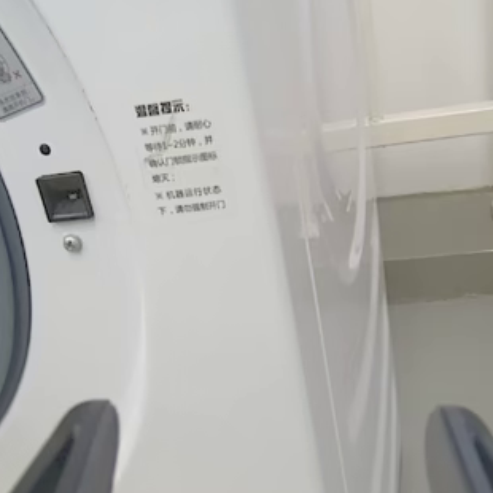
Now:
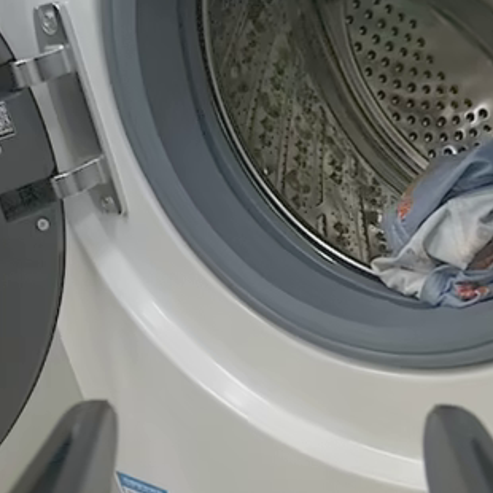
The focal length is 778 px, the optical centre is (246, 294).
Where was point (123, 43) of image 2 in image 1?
out of view
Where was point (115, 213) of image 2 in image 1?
out of view
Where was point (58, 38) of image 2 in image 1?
out of view
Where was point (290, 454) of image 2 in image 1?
out of view
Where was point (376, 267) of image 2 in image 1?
out of view
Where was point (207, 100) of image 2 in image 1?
out of view
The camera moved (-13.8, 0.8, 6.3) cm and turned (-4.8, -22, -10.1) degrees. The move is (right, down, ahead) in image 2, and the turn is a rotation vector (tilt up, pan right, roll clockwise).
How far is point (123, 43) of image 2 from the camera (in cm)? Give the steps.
Same point in image 1: out of view, so can't triangulate
Depth by eye ≈ 45.5 cm
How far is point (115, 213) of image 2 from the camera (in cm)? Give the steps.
Same point in image 1: out of view, so can't triangulate
Depth by eye ≈ 53.5 cm
